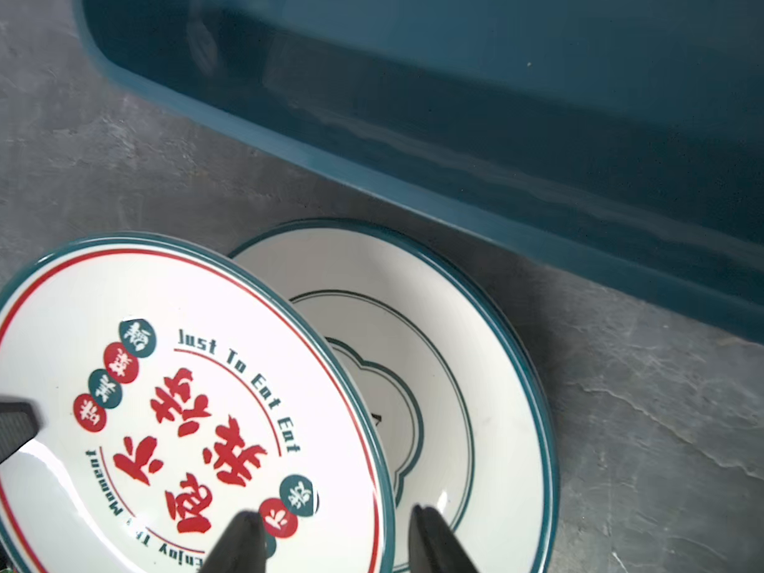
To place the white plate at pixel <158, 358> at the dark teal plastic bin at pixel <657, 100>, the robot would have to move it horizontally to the right in the image.
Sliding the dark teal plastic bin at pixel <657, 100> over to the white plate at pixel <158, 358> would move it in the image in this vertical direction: down.
